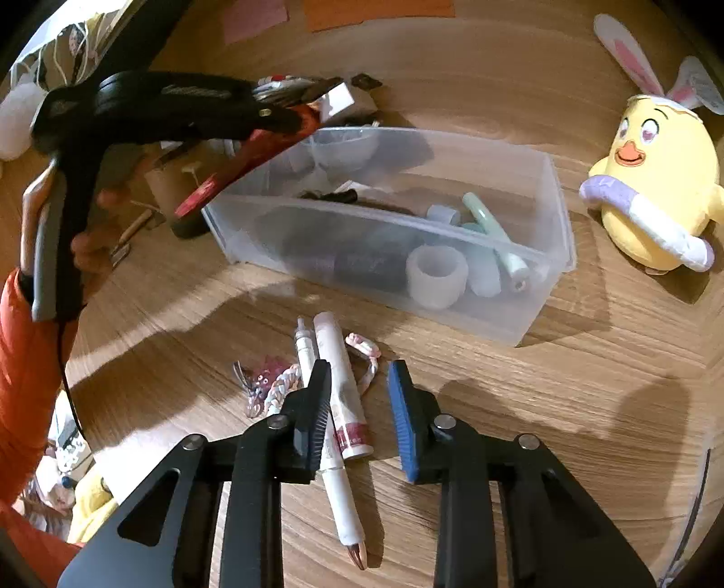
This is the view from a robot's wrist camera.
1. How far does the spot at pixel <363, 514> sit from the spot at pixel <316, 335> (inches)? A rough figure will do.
4 inches
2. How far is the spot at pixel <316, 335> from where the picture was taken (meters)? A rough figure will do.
0.16 meters
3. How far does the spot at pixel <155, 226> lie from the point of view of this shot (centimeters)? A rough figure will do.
36 centimeters
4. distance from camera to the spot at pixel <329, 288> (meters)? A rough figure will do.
0.21 meters
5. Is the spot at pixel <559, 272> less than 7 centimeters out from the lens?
no
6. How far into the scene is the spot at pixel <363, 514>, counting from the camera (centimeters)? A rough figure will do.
11 centimeters
